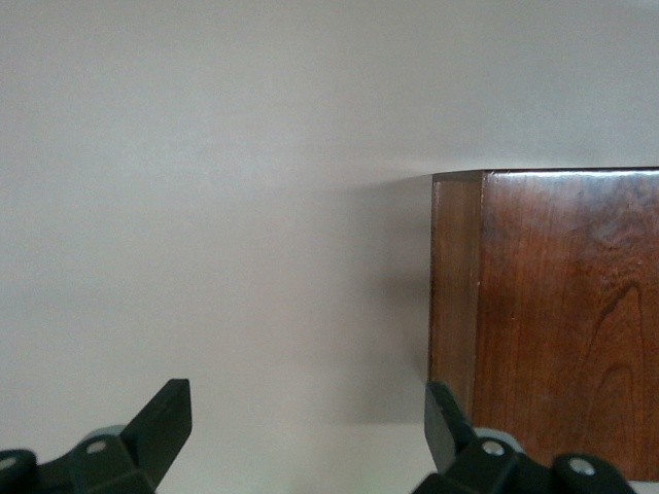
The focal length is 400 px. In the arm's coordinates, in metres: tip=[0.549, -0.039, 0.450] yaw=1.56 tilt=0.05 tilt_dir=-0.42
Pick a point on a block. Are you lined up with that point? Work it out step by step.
Block: pixel (546, 267)
Going straight down, the gripper lands at: (332, 252)
Error right in the picture ~ 0.222 m
Error up in the picture ~ 0.010 m (as if seen from straight overhead; perspective puts the point's pixel below the landing spot)
Picture right, in the arm's axes = (cos(yaw), sin(yaw)) = (cos(1.56), sin(1.56)) = (0.011, 1.000)
Picture up, in the arm's axes = (-sin(yaw), cos(yaw)) = (-1.000, 0.011)
Move = error right * picture right + error up * picture up = 0.222 * (0.011, 1.000) + 0.010 * (-1.000, 0.011) = (-0.008, 0.222) m
New position = tip + move = (0.549, -0.039) + (-0.008, 0.222) = (0.541, 0.183) m
Length of the move = sqrt((-0.008)**2 + 0.222**2) = 0.222 m
Lined up (within 0.02 m)? 0.222 >= 0.02, so no
